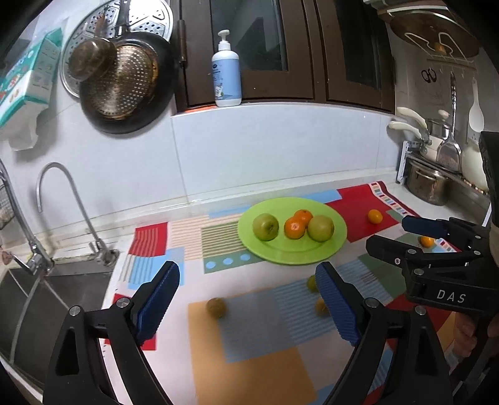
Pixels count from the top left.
### Tell me whether the yellowish fruit at column 375, row 217 is left or right of the green apple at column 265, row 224 in the image. Answer in JSON.
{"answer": "right"}

### Is the green apple too wide to fit in a gripper that opens to 90 mm? Answer in JSON.
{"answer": false}

